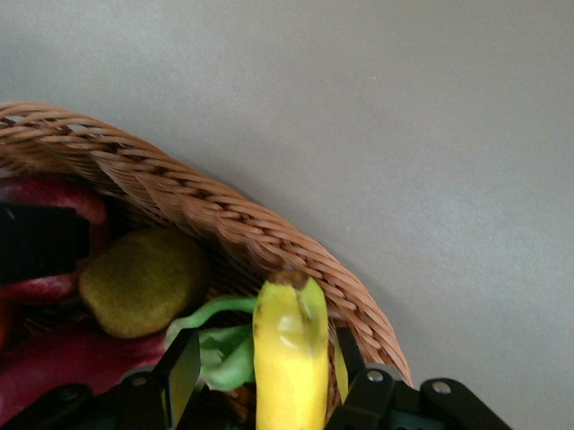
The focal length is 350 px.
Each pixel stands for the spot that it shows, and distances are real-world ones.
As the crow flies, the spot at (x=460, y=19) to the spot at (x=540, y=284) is 0.177 meters.
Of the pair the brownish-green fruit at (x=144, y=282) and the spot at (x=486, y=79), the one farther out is the spot at (x=486, y=79).
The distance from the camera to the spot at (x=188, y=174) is 0.172 meters.
